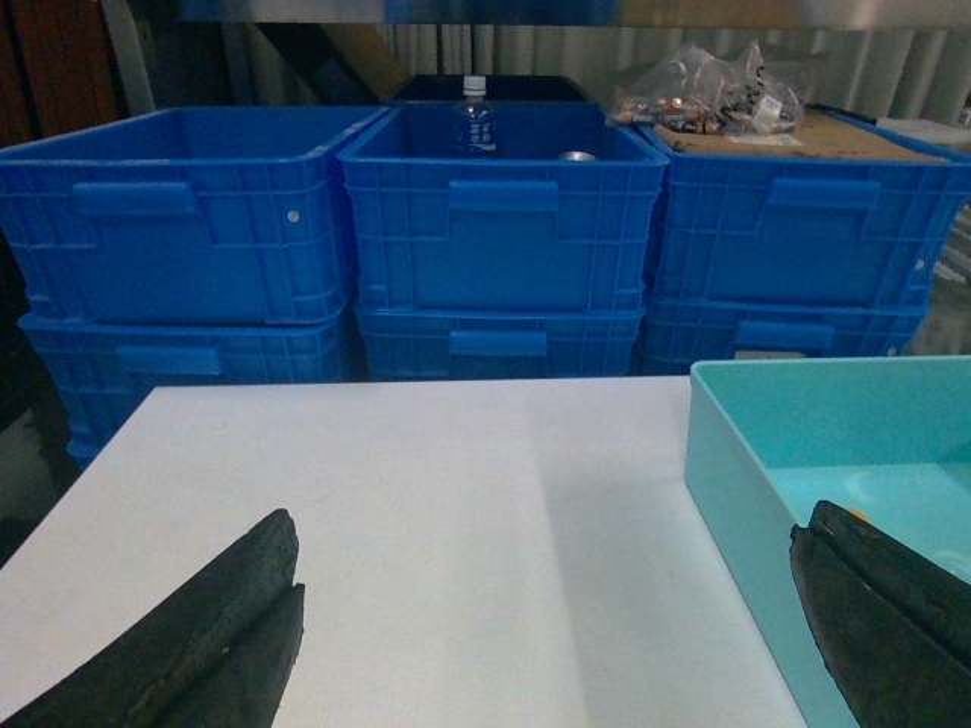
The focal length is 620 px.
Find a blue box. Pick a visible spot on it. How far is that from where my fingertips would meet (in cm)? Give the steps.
Where the fingertips would meet: pixel (553, 518), depth ~ 10.0 cm
Blue box: pixel (521, 231), depth ~ 60.8 cm
Ahead = object depth - fingertip depth = 60.8 - 10.0 = 50.8 cm
Right of the fingertips ~ 1.2 cm
Down from the fingertips ~ -17.0 cm
Total distance = sqrt(ahead**2 + right**2 + down**2) = sqrt(50.8**2 + 1.2**2 + (-17.0)**2) = 53.6 cm
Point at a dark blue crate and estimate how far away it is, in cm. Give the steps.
Position in the image: (443, 345)
Opposite edges: (366, 345), (631, 345)
Apparent size = 631 - 366 = 265 px
Real size ~ 29.3 cm
Distance = focal length * real size / apparent size = 620 * 29.3 / 265 = 68.6 cm
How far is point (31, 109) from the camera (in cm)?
78.3
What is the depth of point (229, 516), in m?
0.461
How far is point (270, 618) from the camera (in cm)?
9.0
